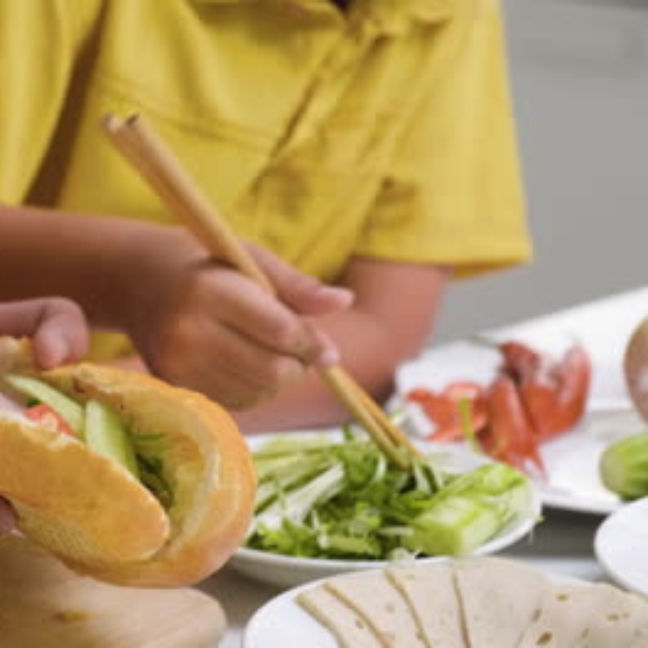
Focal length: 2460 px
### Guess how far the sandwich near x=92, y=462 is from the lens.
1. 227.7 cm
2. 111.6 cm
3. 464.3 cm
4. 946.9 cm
2.

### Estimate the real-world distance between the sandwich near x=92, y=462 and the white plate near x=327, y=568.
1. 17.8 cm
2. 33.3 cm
1.

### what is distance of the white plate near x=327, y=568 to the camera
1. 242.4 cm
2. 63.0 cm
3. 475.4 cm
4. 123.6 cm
4.

